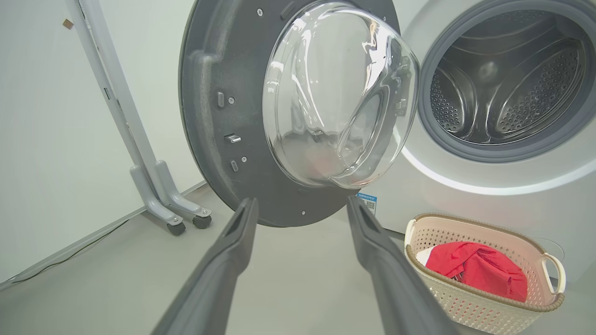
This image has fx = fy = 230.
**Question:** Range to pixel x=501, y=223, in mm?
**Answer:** 527

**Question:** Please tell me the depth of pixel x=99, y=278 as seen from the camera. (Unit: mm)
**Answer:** 488

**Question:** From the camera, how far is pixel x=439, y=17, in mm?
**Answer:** 452

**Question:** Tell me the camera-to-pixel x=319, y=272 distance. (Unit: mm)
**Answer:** 598

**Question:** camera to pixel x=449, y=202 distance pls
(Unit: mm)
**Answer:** 572

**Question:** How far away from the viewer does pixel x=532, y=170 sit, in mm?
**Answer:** 470

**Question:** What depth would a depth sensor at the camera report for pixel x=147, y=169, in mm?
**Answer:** 676

